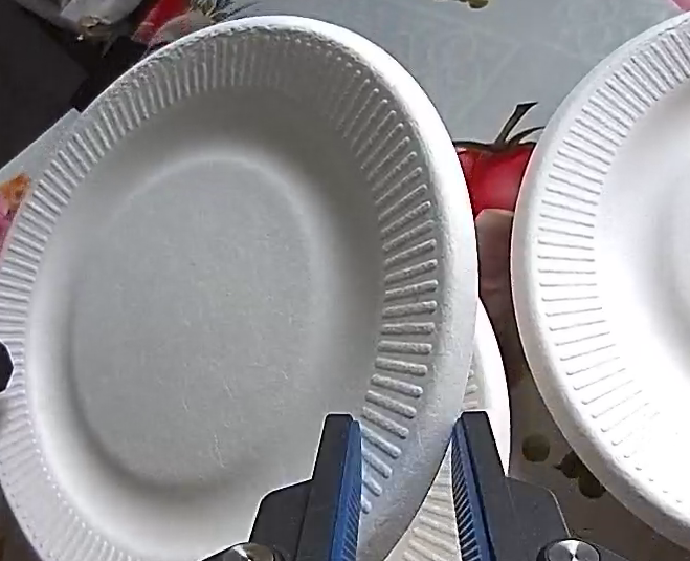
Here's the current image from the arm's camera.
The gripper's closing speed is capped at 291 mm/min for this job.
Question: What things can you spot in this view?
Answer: I can see white ridged plates, a two-jawed gripper and a patterned covering with a red tomato-like print.

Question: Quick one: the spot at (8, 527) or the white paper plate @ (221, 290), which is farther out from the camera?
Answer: the spot at (8, 527)

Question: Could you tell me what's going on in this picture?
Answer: A gripper with dark, blue-lined jaws is at the rim of a white disposable plate, with more white plates nearby on a surface with a printed pattern.

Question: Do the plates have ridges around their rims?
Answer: Yes, the rims are lined with short ridges.

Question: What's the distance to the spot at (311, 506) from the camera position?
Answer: 9.3 cm

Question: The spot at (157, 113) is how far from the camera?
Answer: 18.7 cm

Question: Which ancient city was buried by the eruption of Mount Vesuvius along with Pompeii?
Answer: Herculaneum was buried along with Pompeii in AD 79.

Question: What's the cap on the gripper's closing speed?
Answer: The closing speed is capped at 291 mm/min.

